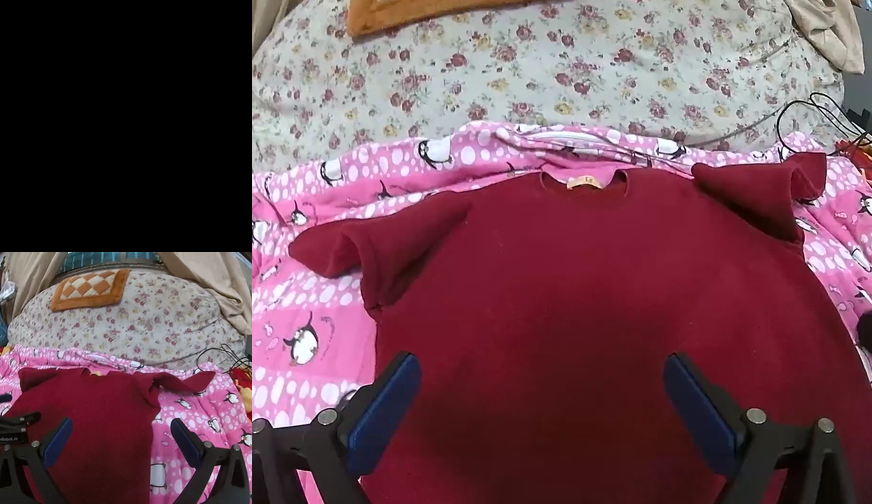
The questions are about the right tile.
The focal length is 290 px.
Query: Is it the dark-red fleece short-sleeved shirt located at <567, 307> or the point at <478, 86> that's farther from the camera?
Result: point at <478, 86>
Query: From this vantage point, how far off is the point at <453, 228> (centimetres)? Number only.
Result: 26.3
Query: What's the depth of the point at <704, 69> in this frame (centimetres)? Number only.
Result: 39.1
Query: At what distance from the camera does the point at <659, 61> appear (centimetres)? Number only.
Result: 37.7
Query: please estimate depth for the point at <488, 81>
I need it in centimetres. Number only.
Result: 36.8
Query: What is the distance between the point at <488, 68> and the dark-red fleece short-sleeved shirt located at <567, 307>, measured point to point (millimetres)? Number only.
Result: 376
